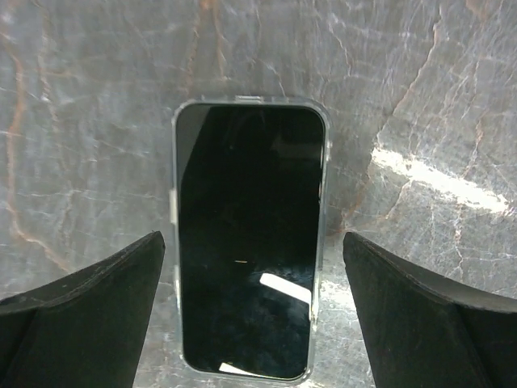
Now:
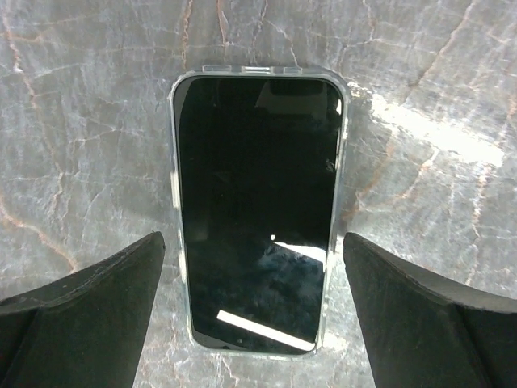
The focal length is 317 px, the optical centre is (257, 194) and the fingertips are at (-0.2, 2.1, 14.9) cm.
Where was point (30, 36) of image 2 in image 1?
[59, 71]
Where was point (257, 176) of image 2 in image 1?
[248, 195]
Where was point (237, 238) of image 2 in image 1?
[229, 255]
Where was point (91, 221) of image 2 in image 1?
[95, 237]
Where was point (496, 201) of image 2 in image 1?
[475, 223]
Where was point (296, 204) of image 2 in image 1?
[284, 222]
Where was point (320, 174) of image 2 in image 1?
[306, 193]
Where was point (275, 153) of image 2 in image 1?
[265, 174]
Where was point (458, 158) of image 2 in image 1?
[435, 181]
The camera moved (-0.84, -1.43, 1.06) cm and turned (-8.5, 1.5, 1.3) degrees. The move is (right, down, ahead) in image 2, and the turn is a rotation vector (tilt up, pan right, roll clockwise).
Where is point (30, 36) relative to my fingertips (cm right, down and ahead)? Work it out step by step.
Match in image 1: (59, 71)
Lens distortion: small
With the camera's turn undone = (59, 71) rotated by (8.5, -1.5, -1.3) degrees = (29, 15)
Disparity in y = 15 - 36 = -21 px
Pixels from centre = 15 - 194 = -179 px
Depth = (focal length * move down - pixels from centre * move ahead) / disparity = (317 * (-1.43) - (-179) * 1.06) / (-21) = (-453.31 - (-189.74)) / (-21) = -263.57 / (-21) = 12.6 cm
Right of the camera ≈ -9.2 cm
Down from the camera ≈ -6.4 cm
Offset = (right, down, depth) - fingertips = (-9.2, -6.4, 12.6) - (-0.2, 2.1, 14.9) = (-9.0, -8.5, -2.3) cm
Between the fingers? no
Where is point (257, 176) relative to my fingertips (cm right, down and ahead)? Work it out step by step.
Match in image 1: (248, 195)
Lens distortion: small
With the camera's turn undone = (248, 195) rotated by (8.5, -1.5, -1.3) degrees = (239, 148)
Disparity in y = 148 - 176 = -28 px
Pixels from centre = 148 - 194 = -46 px
Depth = (focal length * move down - pixels from centre * move ahead) / disparity = (317 * (-1.43) - (-46) * 1.06) / (-28) = (-453.31 - (-48.76)) / (-28) = -404.55 / (-28) = 14.4 cm
Right of the camera = (x - centre x) * depth / focal length = (257 - 257) * 14.4 / 317 = 0.0 cm
Down from the camera = (y - centre y) * depth / focal length = (176 - 194) * 14.4 / 317 = -0.8 cm
Offset = (right, down, depth) - fingertips = (0.0, -0.8, 14.4) - (-0.2, 2.1, 14.9) = (0.2, -2.9, -0.5) cm
Between the fingers? no
